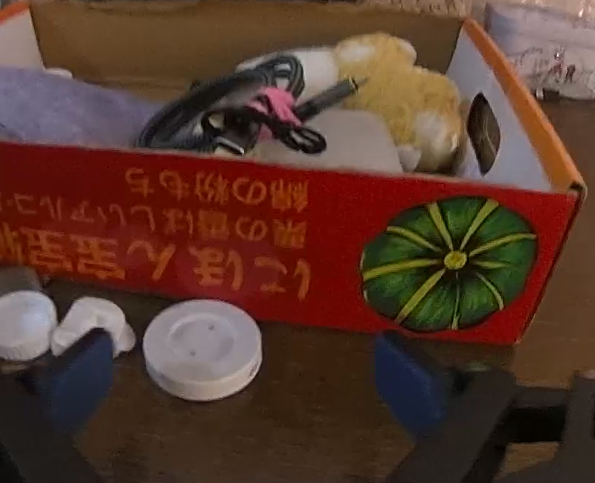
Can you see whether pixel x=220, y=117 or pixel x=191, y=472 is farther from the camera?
Pixel x=220, y=117
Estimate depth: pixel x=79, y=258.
Approximately 20 centimetres
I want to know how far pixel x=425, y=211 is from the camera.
Approximately 17 centimetres
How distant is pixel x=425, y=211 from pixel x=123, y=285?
Approximately 12 centimetres
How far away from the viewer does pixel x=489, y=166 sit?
Approximately 25 centimetres
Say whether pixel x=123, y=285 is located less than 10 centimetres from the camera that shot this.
No
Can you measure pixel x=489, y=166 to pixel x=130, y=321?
Approximately 18 centimetres
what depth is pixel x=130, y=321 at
Approximately 20 centimetres
